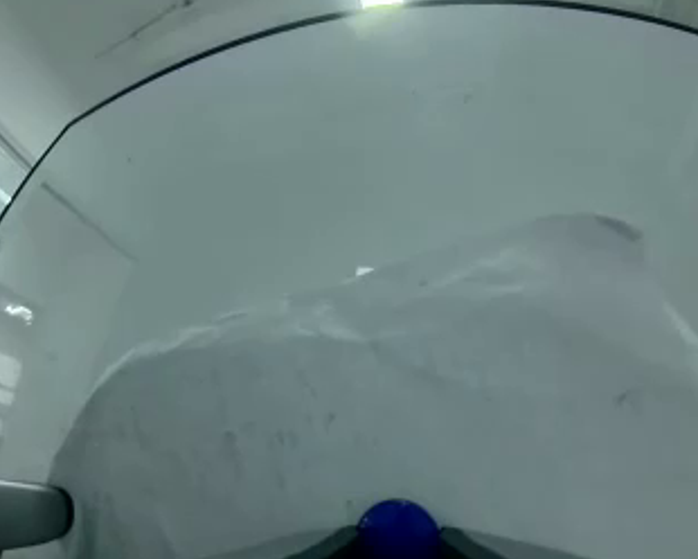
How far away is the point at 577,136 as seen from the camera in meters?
0.19

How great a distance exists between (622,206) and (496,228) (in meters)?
0.07

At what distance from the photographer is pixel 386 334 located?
0.441 ft

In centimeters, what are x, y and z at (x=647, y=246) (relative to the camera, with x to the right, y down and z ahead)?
(14.1, -2.4, 13.1)

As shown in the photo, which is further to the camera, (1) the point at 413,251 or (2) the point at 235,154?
(2) the point at 235,154

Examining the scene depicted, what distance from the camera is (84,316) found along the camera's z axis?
0.22 meters

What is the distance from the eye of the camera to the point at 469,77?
0.25 metres

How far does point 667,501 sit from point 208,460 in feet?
0.60

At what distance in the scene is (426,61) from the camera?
0.925 ft

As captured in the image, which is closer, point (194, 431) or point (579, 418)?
point (579, 418)

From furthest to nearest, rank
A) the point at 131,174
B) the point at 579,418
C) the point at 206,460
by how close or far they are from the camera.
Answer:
1. the point at 131,174
2. the point at 206,460
3. the point at 579,418

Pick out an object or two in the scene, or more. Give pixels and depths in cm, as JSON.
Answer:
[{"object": "paper", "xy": [415, 386], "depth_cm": 12.2}, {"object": "magnet", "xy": [397, 544], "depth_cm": 8.2}]

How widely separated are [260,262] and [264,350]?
0.198ft

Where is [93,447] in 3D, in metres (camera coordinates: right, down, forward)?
(-0.137, 0.078, 0.145)

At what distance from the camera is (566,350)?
0.11 meters

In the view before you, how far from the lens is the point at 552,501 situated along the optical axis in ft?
0.29

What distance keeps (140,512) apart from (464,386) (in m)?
0.15

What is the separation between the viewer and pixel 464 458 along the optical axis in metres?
0.10
